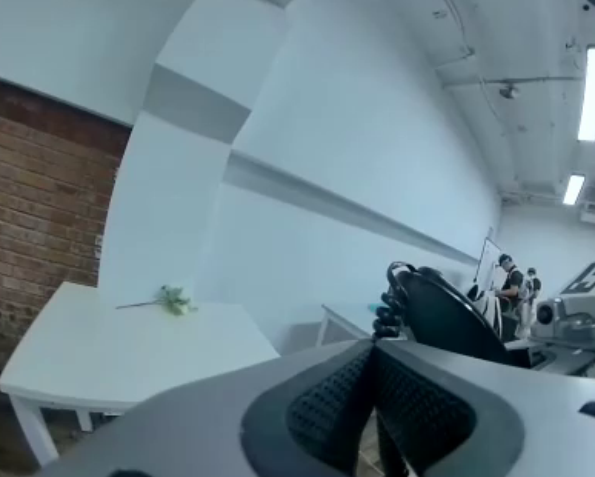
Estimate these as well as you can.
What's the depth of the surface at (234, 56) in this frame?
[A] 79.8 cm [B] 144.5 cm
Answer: A
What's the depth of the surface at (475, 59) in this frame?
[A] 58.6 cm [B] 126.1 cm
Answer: B
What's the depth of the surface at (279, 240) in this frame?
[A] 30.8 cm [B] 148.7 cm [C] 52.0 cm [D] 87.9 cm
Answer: B
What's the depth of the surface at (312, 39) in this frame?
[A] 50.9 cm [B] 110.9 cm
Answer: B
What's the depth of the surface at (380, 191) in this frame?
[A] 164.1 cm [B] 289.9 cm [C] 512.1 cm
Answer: A
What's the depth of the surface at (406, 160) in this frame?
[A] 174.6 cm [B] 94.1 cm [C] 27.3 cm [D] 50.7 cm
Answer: A
